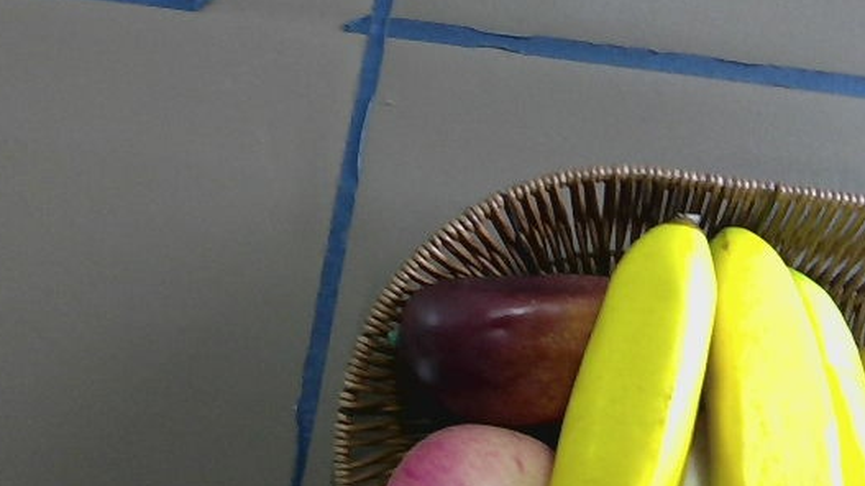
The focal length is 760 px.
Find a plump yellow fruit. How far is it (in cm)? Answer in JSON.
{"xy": [629, 422], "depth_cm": 24.6}
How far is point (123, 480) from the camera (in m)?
0.372
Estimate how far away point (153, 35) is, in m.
0.382
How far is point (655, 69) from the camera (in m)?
0.356
